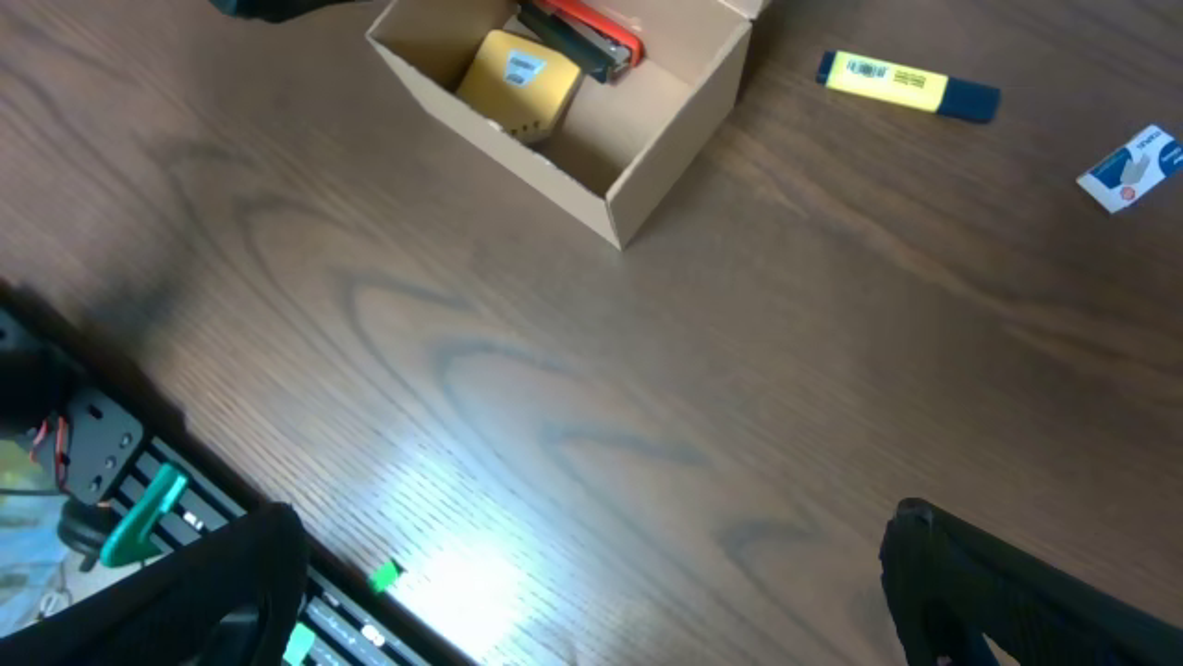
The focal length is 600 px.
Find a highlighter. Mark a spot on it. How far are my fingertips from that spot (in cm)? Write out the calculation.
Where the fingertips would meet: pixel (584, 550), depth ≈ 9.5 cm
Highlighter: pixel (869, 76), depth ≈ 40.9 cm
Forward = object depth - fingertip depth = 40.9 - 9.5 = 31.4 cm
Right of the fingertips ≈ 19.5 cm
Down from the fingertips ≈ -20.9 cm
Straight-line distance = √(forward² + right² + down²) = √(31.4² + 19.5² + (-20.9)²) = 42.5 cm
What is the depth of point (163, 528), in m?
0.431
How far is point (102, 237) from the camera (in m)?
0.491
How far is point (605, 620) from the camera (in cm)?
39.5
